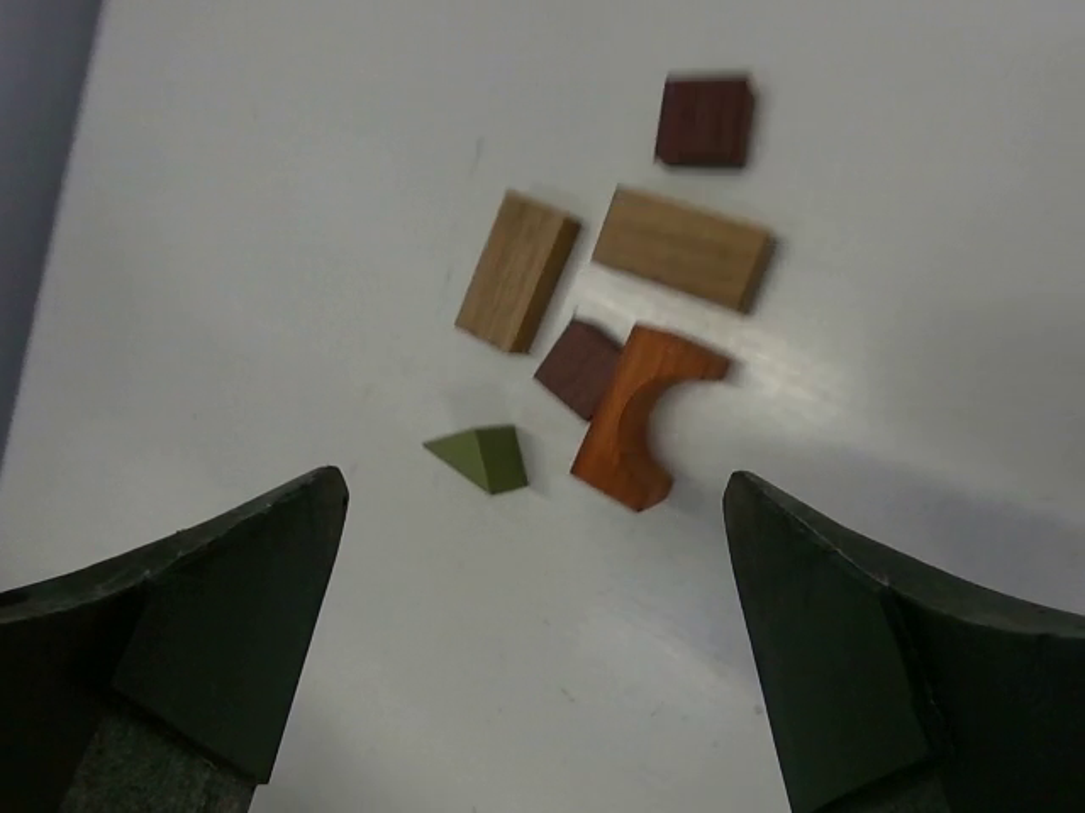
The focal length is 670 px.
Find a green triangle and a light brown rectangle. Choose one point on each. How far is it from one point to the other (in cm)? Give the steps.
Green triangle: at (484, 453), depth ≈ 25.7 cm
Light brown rectangle: at (533, 236), depth ≈ 25.9 cm
Difference in the image plane ≈ 8.6 cm
Depth difference = 25.9 − 25.7 = 0.2 cm
Straight-line distance = √(difference in the image plane² + depth difference²) = √(8.6² + 0.2²) = 8.6 cm
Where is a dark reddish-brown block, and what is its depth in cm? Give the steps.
Location: (578, 365)
Edge pixels: (560, 399), (606, 333)
Size in pixels = √((606 − 560)² + (399 − 333)²) = 80 px
Actual size ≈ 3.0 cm
Depth = focal length × actual size ÷ size in pixels = 670 × 3.0 ÷ 80 = 25.1 cm
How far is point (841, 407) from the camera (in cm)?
22.6
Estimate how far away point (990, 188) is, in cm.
20.5
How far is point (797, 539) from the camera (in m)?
0.10
